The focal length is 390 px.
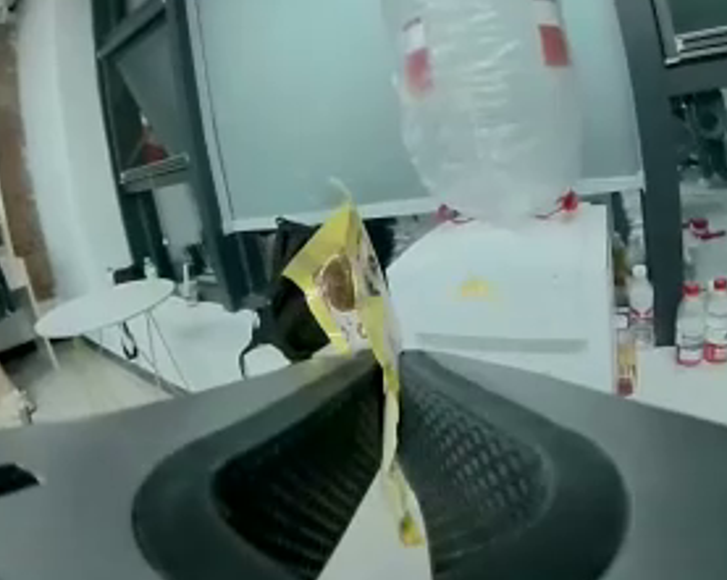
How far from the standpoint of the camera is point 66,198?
2.186 meters

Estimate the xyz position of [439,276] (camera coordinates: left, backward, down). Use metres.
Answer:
(-0.110, -0.584, -0.017)

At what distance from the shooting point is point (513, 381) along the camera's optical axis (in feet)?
0.340

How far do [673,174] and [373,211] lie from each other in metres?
0.953

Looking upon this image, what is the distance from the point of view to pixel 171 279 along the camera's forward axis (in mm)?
2414

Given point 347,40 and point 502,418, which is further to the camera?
point 347,40

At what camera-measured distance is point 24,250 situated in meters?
2.715

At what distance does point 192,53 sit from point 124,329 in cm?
152.1

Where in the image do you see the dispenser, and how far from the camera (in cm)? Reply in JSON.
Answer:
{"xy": [518, 266], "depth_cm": 51.1}

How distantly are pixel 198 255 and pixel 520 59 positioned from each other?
6.768 feet

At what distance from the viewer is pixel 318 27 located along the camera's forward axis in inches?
47.60

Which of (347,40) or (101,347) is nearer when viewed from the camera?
(347,40)

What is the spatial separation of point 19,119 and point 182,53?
2186 millimetres

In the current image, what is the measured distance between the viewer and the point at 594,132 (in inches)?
35.37

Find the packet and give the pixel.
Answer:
(345, 276)

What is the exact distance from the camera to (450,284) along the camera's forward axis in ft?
1.896

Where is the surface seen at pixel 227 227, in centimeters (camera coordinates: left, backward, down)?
(65.3, -185.0, -27.6)

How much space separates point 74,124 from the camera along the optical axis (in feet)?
6.661

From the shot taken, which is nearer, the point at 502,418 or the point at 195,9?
the point at 502,418
